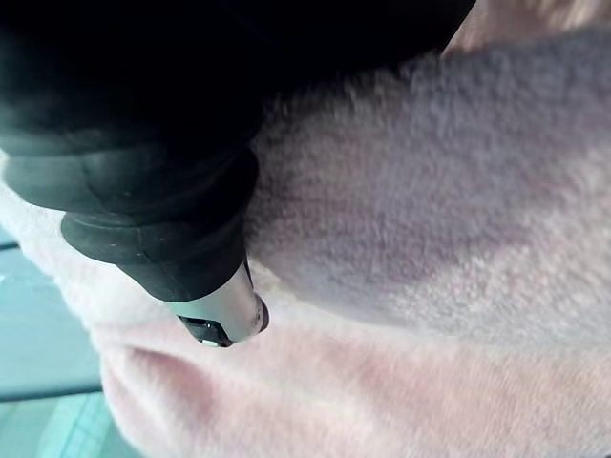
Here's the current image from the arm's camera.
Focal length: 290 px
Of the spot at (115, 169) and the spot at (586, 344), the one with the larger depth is the spot at (586, 344).
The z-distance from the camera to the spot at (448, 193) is 85 mm.
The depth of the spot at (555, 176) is 94 mm.
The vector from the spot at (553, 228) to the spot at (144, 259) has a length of 123 mm.
